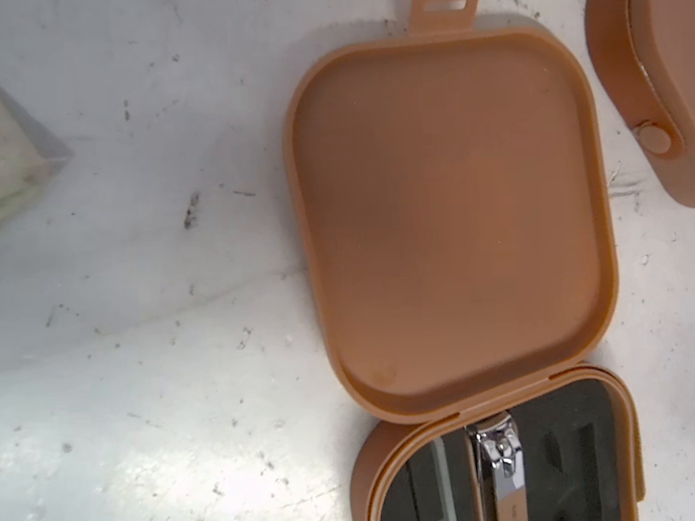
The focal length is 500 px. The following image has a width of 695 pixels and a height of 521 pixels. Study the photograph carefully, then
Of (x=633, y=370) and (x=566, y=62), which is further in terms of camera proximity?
(x=633, y=370)

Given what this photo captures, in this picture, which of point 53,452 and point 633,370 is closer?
point 53,452

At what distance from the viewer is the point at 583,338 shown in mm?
168

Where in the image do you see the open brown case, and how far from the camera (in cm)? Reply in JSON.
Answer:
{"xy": [449, 218], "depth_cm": 16.0}

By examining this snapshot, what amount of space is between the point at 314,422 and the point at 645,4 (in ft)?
0.53

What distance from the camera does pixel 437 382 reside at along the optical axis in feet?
0.52

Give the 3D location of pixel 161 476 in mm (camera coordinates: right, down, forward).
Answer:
(-53, 59, 151)

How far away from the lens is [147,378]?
147 mm

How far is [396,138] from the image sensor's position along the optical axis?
154 mm

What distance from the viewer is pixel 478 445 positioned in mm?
161

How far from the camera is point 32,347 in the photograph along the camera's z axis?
139 millimetres

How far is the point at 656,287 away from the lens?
7.62 inches

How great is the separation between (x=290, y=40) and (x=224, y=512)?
13.3cm

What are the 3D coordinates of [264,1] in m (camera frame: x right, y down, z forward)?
(-0.021, -0.066, 0.144)

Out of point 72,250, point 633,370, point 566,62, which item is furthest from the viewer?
point 633,370

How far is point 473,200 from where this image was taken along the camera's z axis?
16.1cm

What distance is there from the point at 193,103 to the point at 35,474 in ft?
0.33

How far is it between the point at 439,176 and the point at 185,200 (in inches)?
2.96
